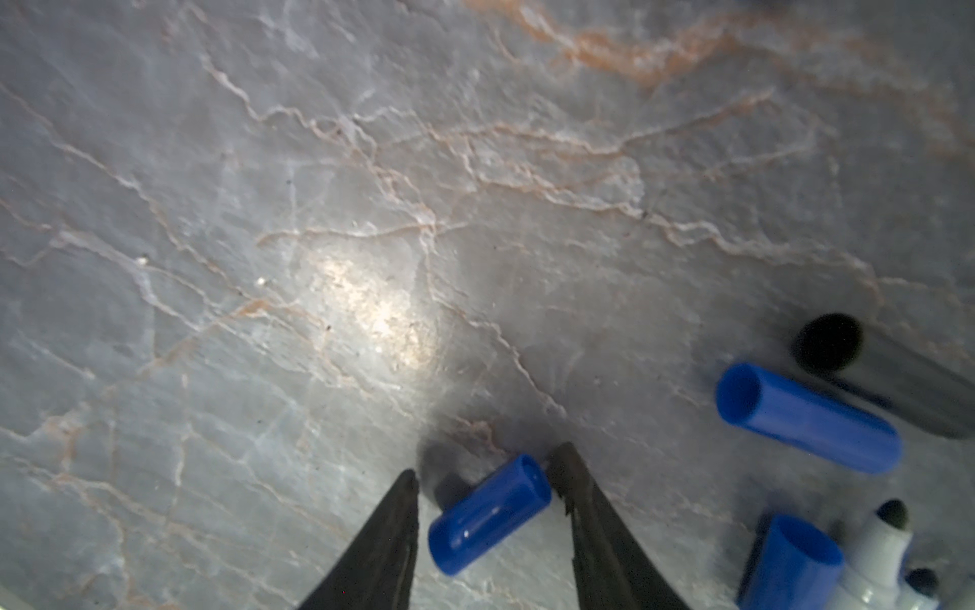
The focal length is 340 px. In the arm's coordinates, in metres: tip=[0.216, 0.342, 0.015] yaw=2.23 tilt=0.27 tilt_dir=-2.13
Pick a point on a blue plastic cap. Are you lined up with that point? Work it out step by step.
Blue plastic cap: at (512, 494)
Spot straight below the gripper: (489, 489)
Offset right in the picture ≈ 0.006 m
Offset up in the picture ≈ 0.007 m
Picture right, in the arm's axes = (cos(yaw), sin(yaw)) = (cos(2.23), sin(2.23)) = (-0.612, 0.790)
Picture up, in the arm's axes = (-sin(yaw), cos(yaw)) = (-0.790, -0.612)
Move = offset right × picture right + offset up × picture up = 0.006 × (-0.612, 0.790) + 0.007 × (-0.790, -0.612) = (-0.009, 0.000) m
Goal = tip + move = (0.216, 0.342) + (-0.009, 0.000) = (0.207, 0.342) m
Length of the move = √((-0.009)² + 0.000²) = 0.009 m
Lined up (within 0.02 m)? 0.009 < 0.02, so yes
